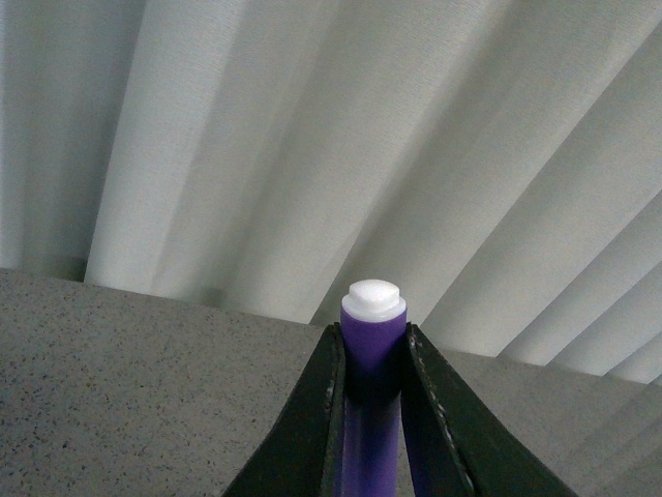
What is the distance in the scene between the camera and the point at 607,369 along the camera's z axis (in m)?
0.685

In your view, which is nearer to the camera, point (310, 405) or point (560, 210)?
point (310, 405)

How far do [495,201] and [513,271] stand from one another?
122 millimetres

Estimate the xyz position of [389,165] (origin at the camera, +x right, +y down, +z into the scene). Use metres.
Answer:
(0.053, -0.080, 0.370)

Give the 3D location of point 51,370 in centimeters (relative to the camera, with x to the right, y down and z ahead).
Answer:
(-19.7, 8.1, 28.8)

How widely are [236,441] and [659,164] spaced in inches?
19.35

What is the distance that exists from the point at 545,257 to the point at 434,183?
0.181 meters

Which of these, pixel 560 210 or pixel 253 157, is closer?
pixel 253 157

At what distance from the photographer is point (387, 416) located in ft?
0.305

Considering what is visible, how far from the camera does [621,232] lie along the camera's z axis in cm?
50.2

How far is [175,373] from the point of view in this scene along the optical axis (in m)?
0.335

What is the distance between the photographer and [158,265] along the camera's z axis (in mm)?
380

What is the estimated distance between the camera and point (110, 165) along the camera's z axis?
13.02 inches

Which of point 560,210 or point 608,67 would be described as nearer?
point 608,67

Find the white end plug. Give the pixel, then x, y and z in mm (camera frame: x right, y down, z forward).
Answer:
(373, 298), at (9, 9, 89)

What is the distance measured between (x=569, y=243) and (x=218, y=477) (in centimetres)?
43.9

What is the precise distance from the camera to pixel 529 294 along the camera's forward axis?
51.9cm

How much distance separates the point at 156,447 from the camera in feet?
0.904
